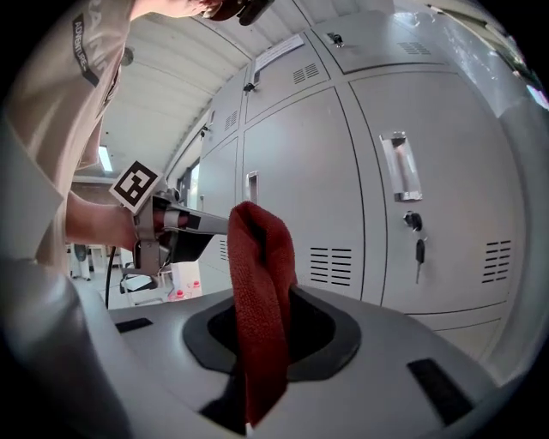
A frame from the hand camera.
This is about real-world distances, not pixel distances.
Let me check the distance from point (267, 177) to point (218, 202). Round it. Straight line: 21 cm.
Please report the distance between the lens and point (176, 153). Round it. Maybe 234 cm.
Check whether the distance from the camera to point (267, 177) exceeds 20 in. no
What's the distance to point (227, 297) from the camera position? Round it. Approximately 8 cm.
